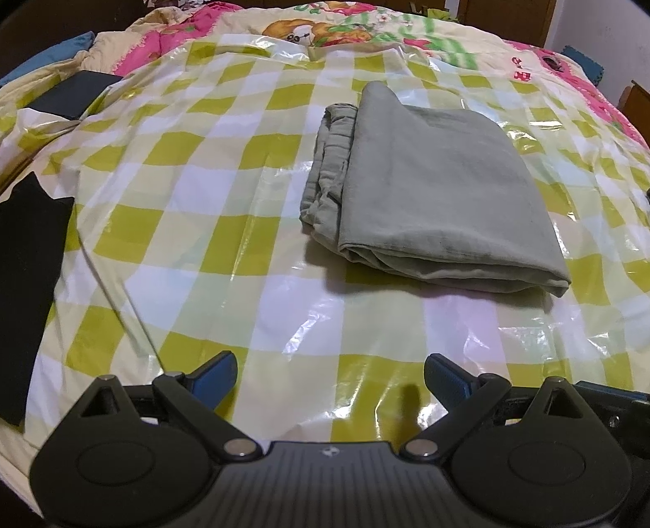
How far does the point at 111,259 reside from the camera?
21.0cm

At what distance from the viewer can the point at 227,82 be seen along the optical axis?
0.393 m

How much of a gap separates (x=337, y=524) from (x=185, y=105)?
1.487 feet

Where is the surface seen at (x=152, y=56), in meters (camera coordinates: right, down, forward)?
(-0.431, -0.528, 0.553)

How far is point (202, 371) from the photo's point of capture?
0.112 meters

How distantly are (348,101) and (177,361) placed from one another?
1.029ft

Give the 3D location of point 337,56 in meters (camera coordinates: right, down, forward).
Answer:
(0.021, -0.390, 0.486)

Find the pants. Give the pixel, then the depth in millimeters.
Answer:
[435,195], 228 millimeters

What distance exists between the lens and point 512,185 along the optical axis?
233mm

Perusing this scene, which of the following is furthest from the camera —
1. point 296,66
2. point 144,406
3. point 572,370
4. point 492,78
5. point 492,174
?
point 492,78

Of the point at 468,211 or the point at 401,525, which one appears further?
the point at 468,211

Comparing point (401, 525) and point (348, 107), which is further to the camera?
point (348, 107)

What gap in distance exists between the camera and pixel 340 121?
0.872 feet

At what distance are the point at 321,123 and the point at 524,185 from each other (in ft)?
0.665

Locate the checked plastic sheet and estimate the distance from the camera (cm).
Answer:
[194,253], 21.6 cm

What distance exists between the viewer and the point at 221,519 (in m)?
0.035

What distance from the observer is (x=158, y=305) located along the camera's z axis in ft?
0.626

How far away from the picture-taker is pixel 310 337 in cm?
18.1

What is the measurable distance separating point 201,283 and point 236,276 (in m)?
0.026
